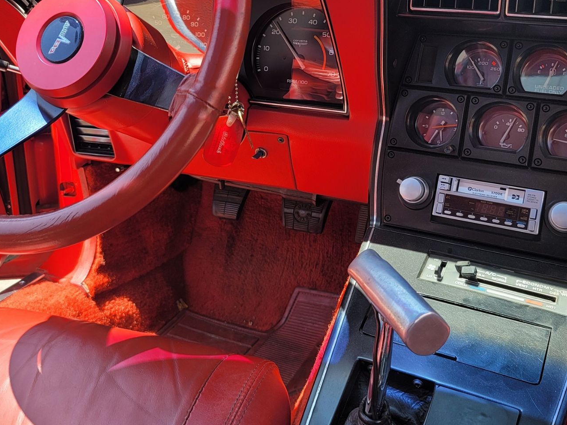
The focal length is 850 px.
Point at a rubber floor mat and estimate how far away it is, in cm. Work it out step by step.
Position in the image: (272, 342)
Opposite edges: (160, 334), (326, 330)
Size in pixels = sqrt((326 - 160)^2 + (334 - 330)^2) = 166 px
Physical size ≈ 24.2 cm
Distance from the camera = focal length * physical size / size in pixels = 850 * 24.2 / 166 = 123.9 cm
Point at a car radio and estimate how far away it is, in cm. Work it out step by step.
Position in the image: (488, 205)
Opposite edges: (435, 195), (540, 213)
Size in pixels = sqrt((540 - 435)^2 + (213 - 195)^2) = 107 px
Physical size ≈ 11.1 cm
Distance from the camera = focal length * physical size / size in pixels = 850 * 11.1 / 107 = 88.2 cm
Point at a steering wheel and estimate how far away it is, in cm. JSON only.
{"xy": [63, 46], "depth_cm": 68.8}
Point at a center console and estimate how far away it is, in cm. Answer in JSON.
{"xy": [491, 203], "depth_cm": 89.4}
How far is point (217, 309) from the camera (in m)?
1.317
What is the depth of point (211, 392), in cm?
72.6
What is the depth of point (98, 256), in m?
1.262
